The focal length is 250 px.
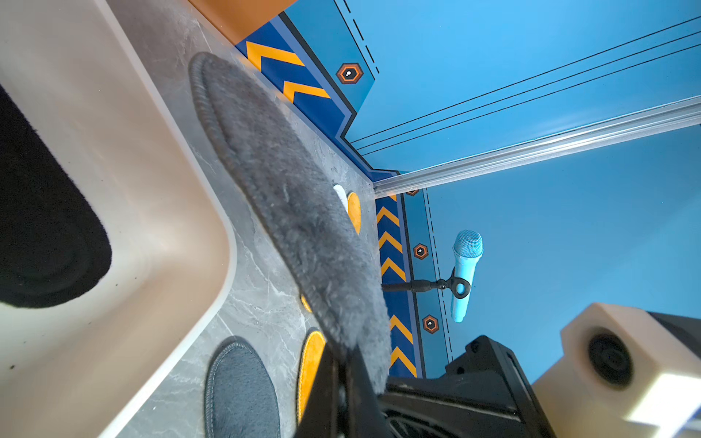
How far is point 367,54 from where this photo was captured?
392mm

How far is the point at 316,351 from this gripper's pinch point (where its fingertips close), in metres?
0.32

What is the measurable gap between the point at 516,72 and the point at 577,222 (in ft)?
1.32

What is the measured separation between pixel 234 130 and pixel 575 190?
81.7 cm

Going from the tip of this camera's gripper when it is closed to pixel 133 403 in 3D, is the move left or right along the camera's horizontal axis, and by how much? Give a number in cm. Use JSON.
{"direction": "left", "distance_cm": 11.1}

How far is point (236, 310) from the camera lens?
0.27m

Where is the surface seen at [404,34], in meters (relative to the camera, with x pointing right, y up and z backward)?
(0.091, 0.252, -0.364)

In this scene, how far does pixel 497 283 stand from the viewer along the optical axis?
648 mm

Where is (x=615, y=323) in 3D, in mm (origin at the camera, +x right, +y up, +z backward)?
(112, -42, -101)

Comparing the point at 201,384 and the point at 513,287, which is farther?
the point at 513,287

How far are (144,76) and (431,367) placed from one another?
0.80 m

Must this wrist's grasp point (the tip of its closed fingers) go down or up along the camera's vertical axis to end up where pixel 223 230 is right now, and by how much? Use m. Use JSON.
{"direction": "up", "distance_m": 0.039}

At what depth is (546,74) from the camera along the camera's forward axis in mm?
450

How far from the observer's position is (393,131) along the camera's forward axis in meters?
0.59

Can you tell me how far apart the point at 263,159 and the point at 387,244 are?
750 millimetres

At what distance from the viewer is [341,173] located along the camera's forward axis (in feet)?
1.92

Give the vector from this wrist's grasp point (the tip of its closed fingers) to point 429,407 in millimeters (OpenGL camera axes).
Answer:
(44, -42, -30)

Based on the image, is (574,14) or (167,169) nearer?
(167,169)

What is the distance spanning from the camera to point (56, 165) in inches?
6.34

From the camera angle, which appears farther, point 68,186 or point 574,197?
point 574,197

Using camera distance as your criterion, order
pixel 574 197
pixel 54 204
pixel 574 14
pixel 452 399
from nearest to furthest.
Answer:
pixel 452 399, pixel 54 204, pixel 574 14, pixel 574 197

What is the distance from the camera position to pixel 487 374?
0.15 metres

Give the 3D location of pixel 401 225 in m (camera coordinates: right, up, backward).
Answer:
(0.192, -0.029, -0.805)

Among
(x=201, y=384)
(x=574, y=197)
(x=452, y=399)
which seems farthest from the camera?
(x=574, y=197)

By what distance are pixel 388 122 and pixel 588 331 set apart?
50.7 cm

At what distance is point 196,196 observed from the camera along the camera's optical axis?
0.623ft

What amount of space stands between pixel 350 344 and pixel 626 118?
0.85 meters
